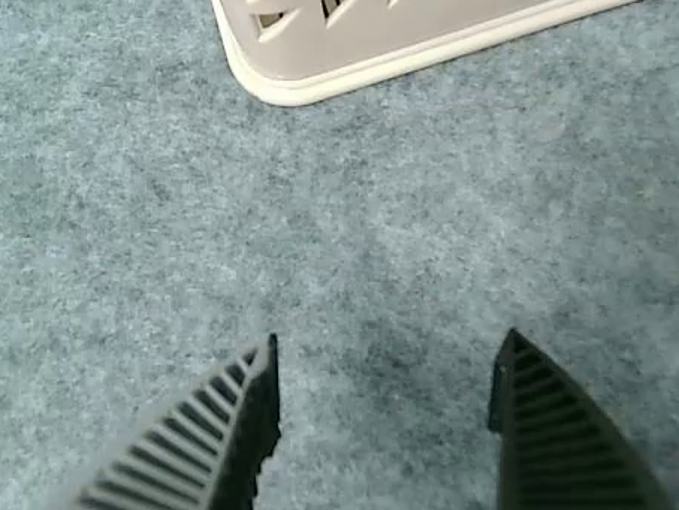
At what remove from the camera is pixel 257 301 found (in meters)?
0.159

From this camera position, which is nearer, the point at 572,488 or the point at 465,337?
the point at 572,488

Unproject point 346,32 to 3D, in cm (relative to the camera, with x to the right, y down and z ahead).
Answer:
(0.2, -5.2, 15.9)

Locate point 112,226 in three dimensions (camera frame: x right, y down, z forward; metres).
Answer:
(-0.056, -0.007, 0.165)

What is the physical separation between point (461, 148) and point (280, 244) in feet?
0.165

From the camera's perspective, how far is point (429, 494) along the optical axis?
149mm

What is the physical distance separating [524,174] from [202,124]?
0.081 m

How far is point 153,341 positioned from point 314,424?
0.042 m

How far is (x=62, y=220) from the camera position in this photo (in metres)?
0.165

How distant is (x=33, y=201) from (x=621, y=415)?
147 millimetres

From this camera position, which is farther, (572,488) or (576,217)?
(576,217)

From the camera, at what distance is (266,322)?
0.517 ft

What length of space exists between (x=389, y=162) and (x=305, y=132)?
23 millimetres

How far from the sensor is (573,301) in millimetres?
157

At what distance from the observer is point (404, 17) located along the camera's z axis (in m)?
0.160

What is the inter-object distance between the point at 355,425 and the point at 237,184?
0.211 feet

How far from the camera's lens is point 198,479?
0.289 feet

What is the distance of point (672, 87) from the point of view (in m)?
0.170

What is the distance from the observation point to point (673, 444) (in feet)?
0.494

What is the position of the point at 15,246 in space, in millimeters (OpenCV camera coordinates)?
(-79, -2, 164)

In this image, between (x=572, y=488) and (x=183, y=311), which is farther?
(x=183, y=311)
